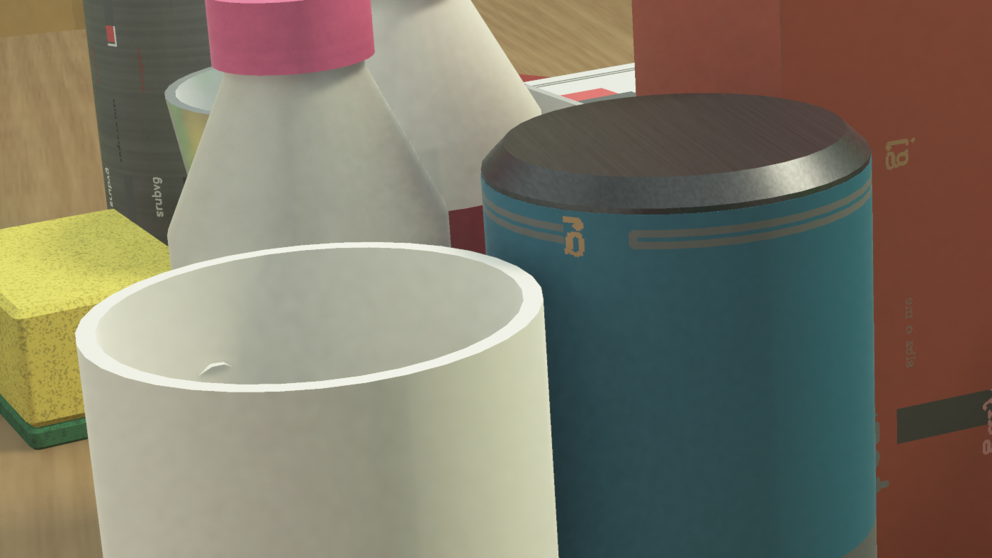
(1) Point (x=985, y=165) — depth?
1) 0.210 m
2) 0.103 m
3) 0.428 m
4) 0.874 m
Solution: 3
(2) Farther one, point (x=779, y=539) or point (x=124, y=283)?
1) point (x=124, y=283)
2) point (x=779, y=539)
Solution: 1
(3) I want to know how far point (x=628, y=29) is from point (x=779, y=539).
1) 0.735 m
2) 1.233 m
Solution: 1
(4) what is distance of point (x=628, y=29) to the camera
1) 0.531 m
2) 1.085 m
Solution: 2
(5) Along the viewing direction, how far away is point (x=248, y=180)?
1) 0.398 m
2) 0.816 m
Solution: 1
(6) Camera distance of point (x=947, y=302)?
1) 0.260 m
2) 0.722 m
3) 0.433 m
Solution: 3
(7) Please determine how far apart point (x=655, y=425) and point (x=248, y=180) are.
1) 0.064 m
2) 0.089 m
Solution: 2
